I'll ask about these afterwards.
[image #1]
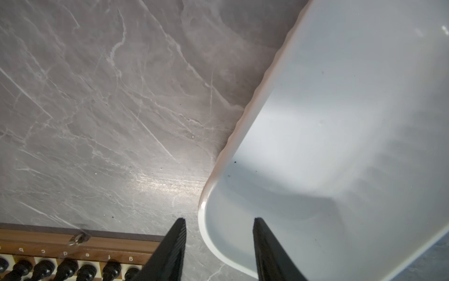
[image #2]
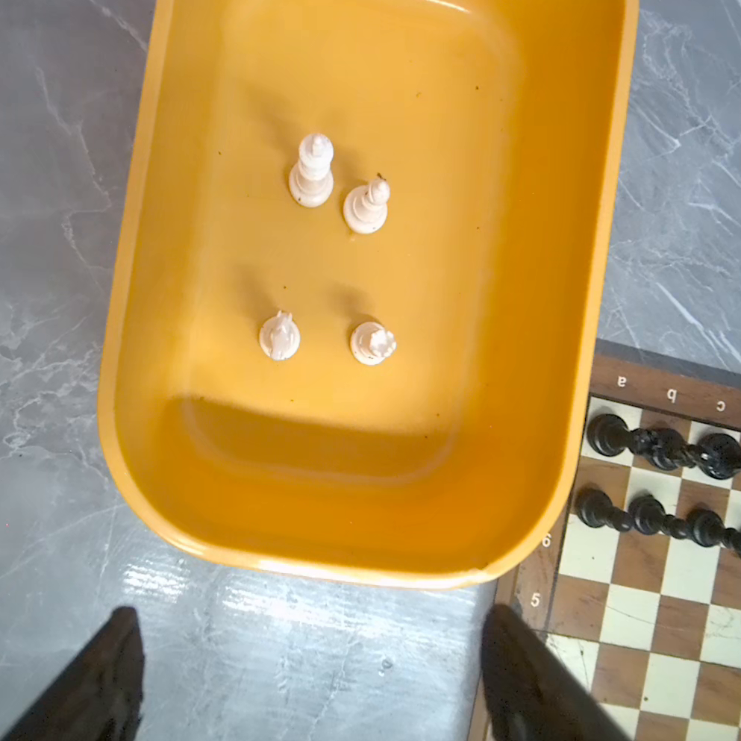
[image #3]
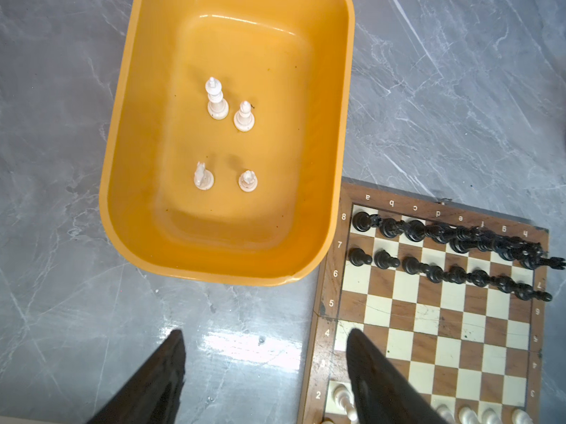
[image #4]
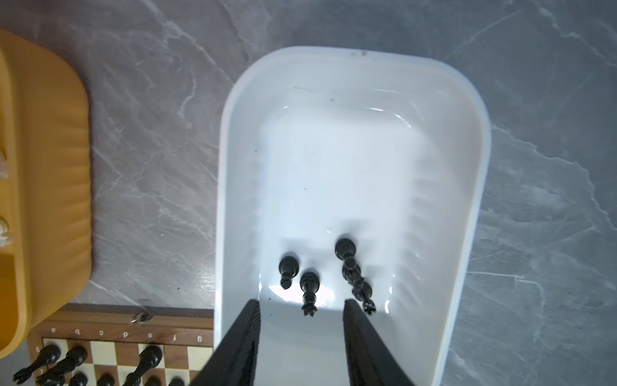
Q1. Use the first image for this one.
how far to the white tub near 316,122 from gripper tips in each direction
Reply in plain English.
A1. Travel 0.096m right, 0.030m up and 0.080m forward.

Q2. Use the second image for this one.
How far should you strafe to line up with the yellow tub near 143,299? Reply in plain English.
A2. Probably 0.059m left.

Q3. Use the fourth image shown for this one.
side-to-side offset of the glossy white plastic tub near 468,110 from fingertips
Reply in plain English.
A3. 0.102m right or so.

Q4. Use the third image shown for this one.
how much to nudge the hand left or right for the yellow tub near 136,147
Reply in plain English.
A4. 0.102m left, approximately.

